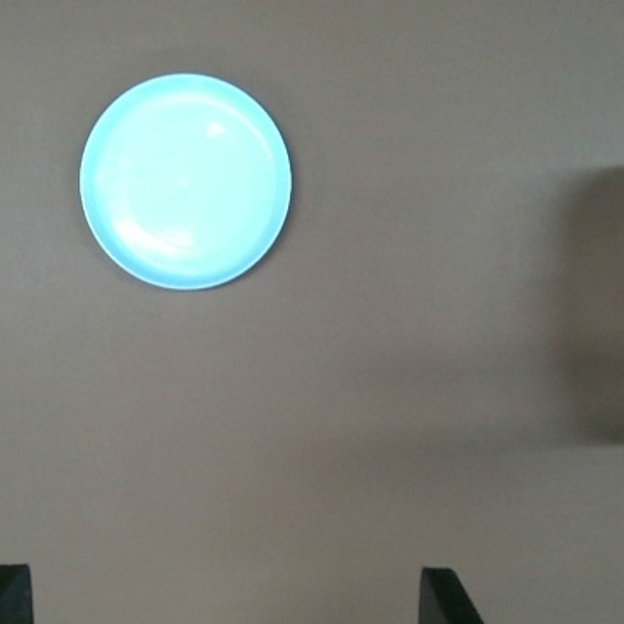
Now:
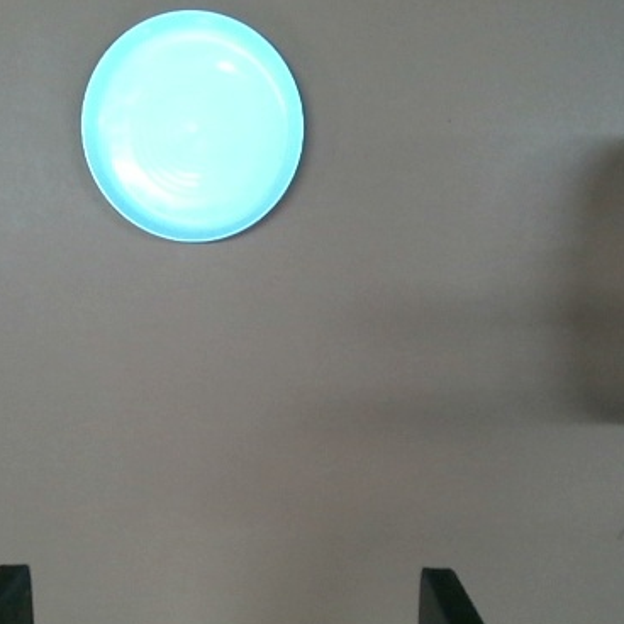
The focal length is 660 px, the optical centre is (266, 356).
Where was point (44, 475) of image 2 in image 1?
[55, 527]
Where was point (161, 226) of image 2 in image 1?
[160, 276]
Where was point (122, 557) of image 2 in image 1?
[135, 606]
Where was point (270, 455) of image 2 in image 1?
[277, 494]
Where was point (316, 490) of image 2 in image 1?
[325, 528]
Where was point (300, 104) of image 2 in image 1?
[287, 155]
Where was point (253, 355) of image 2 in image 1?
[255, 396]
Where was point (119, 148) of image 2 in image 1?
[117, 205]
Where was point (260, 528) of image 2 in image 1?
[271, 569]
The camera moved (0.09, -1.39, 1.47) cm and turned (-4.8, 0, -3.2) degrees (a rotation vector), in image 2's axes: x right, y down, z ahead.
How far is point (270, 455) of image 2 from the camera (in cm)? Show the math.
Same point in image 1: (277, 494)
Lens distortion: small
Without the rotation = (277, 494) rotated by (4.8, 0, 3.2) degrees = (271, 438)
Disparity in y = 438 - 455 = -17 px
Pixels from centre = 438 - 356 = 82 px
Depth = (focal length · move down - pixels from centre · move ahead) / disparity = (660 · (-1.39) - 82 · 1.47) / (-17) = (-917.4 - 120.54) / (-17) = -1037.94 / (-17) = 61.1 cm
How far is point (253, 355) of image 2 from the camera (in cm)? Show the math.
Same point in image 1: (255, 396)
Lens distortion: small
Without the rotation = (255, 396) rotated by (4.8, 0, 3.2) degrees = (254, 340)
Disparity in y = 340 - 355 = -15 px
Pixels from centre = 340 - 356 = -16 px
Depth = (focal length · move down - pixels from centre · move ahead) / disparity = (660 · (-1.39) - (-16) · 1.47) / (-15) = (-917.4 - (-23.52)) / (-15) = -893.88 / (-15) = 59.6 cm
